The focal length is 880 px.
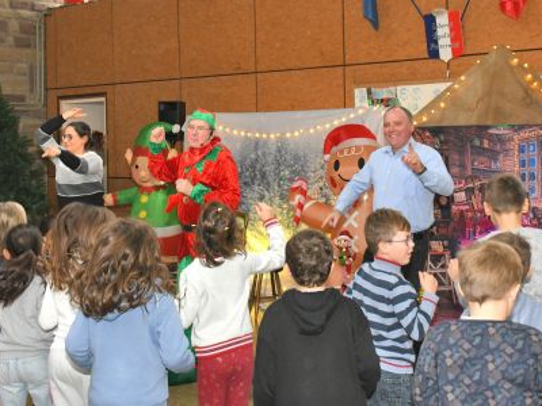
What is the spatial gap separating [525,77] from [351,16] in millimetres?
2430

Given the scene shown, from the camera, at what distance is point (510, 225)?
3.36 meters

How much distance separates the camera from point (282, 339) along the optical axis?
9.09ft

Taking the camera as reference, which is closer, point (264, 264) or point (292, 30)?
point (264, 264)

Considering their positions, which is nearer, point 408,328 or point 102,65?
point 408,328

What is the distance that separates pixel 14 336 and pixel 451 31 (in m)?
4.86

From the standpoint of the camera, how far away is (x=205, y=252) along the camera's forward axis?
3.49m

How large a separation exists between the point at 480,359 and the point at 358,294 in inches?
37.4

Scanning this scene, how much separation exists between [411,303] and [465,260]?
74cm

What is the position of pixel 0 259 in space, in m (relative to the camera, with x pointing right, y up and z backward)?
(-1.30, -0.27, -4.21)

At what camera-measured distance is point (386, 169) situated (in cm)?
505

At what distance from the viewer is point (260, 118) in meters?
7.64

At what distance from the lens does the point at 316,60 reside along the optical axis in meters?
8.35

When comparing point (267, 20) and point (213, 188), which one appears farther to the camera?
point (267, 20)

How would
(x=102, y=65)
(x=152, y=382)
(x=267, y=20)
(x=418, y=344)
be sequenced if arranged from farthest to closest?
(x=102, y=65) → (x=267, y=20) → (x=418, y=344) → (x=152, y=382)

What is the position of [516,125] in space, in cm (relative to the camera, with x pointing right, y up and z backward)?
(151, 48, -536)

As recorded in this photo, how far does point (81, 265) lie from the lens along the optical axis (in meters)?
2.98

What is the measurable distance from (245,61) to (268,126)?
5.22 ft

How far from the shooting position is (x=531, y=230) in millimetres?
3389

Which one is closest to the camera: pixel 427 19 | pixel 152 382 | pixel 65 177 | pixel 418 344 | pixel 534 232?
pixel 152 382

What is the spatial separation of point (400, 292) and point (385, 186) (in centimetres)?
194

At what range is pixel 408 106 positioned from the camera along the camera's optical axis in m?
7.63

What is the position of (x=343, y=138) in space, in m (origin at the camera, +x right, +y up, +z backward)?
(0.54, 0.48, -6.50)
